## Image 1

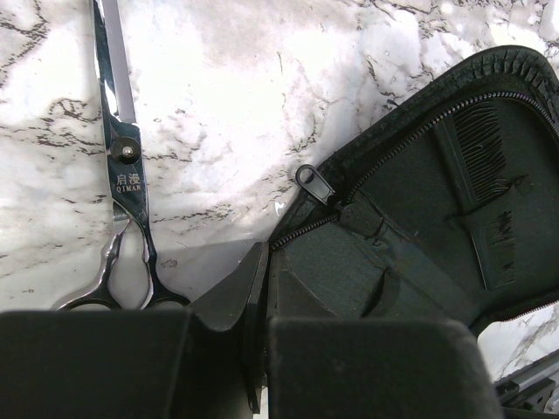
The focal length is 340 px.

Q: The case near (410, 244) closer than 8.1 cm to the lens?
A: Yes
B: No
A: B
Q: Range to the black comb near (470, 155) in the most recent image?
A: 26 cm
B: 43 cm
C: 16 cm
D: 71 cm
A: C
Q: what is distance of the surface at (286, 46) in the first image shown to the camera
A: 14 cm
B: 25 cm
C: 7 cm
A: A
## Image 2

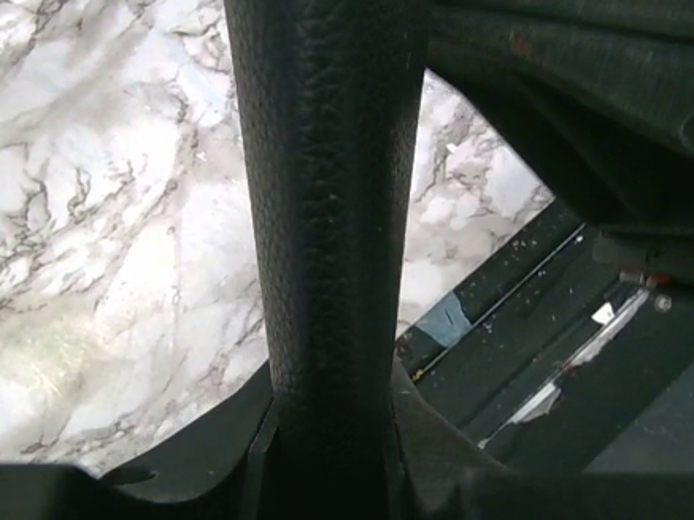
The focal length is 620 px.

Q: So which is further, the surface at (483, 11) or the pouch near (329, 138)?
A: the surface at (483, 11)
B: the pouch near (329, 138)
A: A
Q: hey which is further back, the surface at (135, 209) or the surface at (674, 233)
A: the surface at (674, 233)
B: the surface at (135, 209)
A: B
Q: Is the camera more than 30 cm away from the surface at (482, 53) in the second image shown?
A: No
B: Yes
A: A
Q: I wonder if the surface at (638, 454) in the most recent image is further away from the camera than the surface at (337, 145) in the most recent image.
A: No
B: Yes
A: B
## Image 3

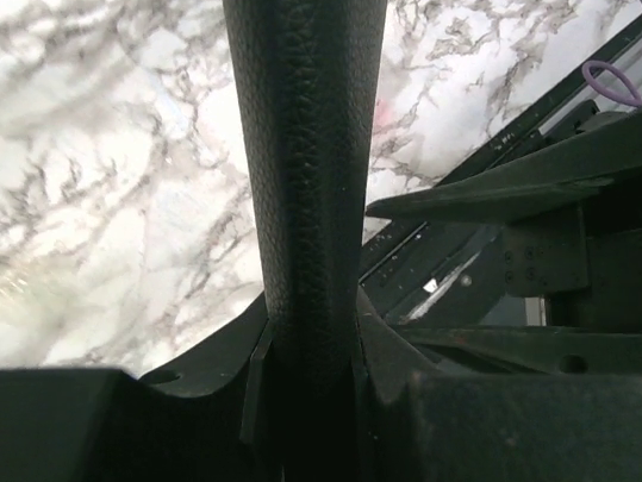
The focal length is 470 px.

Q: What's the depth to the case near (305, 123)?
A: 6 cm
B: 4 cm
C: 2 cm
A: A
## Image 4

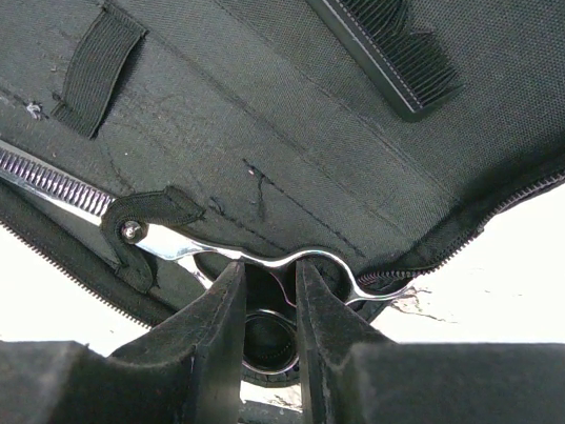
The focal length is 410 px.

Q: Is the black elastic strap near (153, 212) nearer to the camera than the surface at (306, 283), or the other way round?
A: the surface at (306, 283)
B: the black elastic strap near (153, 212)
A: A
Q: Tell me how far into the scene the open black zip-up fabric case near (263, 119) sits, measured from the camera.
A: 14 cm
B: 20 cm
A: A
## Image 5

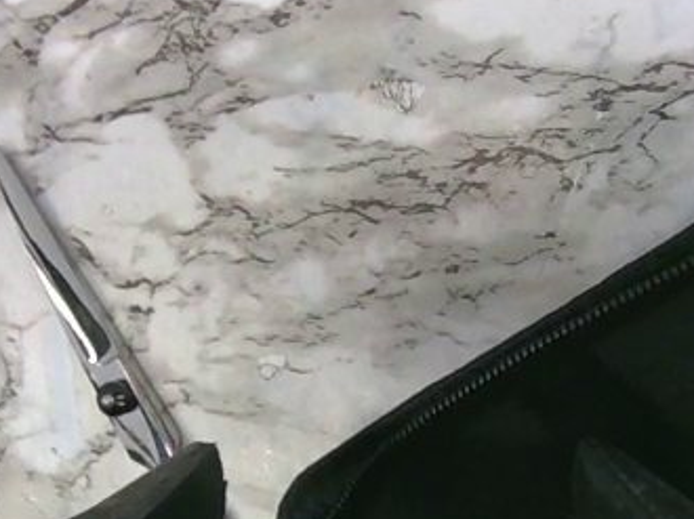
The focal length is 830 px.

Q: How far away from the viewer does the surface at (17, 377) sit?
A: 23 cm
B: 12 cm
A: A
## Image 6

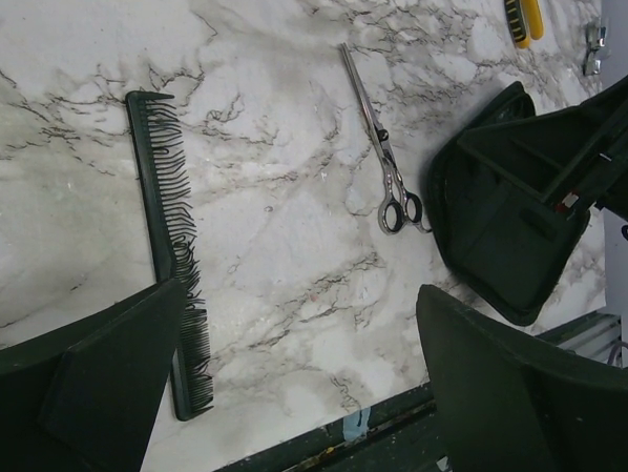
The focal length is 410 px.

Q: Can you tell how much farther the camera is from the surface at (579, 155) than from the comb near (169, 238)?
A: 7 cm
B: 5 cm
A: B
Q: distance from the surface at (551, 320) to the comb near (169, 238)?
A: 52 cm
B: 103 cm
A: A
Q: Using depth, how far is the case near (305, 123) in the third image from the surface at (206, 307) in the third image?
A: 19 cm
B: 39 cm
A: B
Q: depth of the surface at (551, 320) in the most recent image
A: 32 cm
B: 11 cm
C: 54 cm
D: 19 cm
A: C
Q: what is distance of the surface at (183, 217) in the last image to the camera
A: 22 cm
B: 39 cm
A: A
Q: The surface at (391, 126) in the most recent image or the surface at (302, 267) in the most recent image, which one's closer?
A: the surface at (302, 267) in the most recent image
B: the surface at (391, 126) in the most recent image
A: A
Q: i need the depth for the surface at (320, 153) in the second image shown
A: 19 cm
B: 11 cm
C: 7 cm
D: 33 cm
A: C
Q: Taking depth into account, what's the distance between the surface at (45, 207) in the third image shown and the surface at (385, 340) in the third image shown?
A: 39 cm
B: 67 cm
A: A
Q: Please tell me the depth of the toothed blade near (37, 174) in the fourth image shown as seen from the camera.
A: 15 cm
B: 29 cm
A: A
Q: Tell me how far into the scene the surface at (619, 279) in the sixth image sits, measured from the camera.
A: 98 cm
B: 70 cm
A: B
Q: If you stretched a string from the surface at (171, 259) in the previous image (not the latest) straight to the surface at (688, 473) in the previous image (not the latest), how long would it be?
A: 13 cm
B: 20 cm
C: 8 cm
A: A
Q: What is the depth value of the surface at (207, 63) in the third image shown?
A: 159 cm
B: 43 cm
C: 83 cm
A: B
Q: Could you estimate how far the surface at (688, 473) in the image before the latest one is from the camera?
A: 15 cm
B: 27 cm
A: A
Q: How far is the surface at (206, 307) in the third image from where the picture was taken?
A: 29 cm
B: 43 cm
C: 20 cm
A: B
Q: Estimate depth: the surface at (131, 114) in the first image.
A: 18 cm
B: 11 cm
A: B
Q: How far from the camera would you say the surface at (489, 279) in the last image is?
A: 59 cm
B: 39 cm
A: B
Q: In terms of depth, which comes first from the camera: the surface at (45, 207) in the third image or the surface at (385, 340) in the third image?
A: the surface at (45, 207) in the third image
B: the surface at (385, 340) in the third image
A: B
